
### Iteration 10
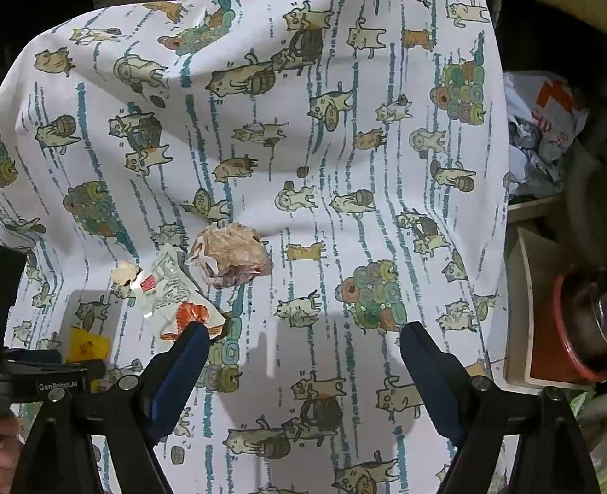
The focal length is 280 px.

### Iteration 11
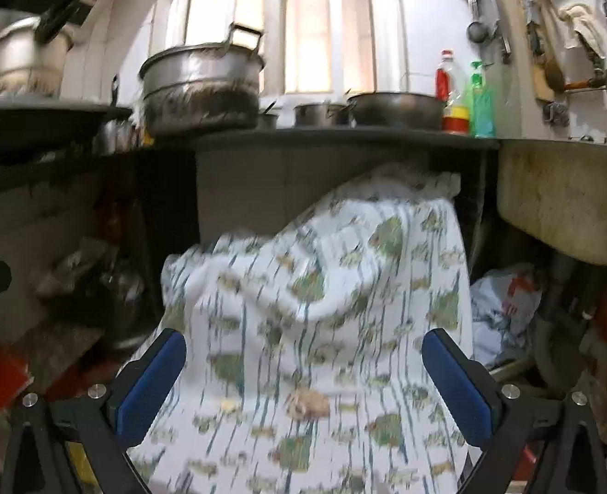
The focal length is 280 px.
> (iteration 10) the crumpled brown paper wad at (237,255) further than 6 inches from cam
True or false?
True.
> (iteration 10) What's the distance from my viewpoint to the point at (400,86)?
9.7 inches.
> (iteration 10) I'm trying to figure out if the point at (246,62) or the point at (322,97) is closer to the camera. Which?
The point at (246,62).
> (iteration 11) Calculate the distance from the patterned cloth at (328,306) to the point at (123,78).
41.6 inches.
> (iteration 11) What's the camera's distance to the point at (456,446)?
12.6 inches.
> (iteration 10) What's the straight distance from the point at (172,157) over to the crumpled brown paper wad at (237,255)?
4.1 inches.
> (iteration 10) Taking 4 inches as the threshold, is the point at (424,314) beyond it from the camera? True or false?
True.
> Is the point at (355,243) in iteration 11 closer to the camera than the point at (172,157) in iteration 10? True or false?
False.
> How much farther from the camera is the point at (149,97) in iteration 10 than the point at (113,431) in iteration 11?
4.4 inches.
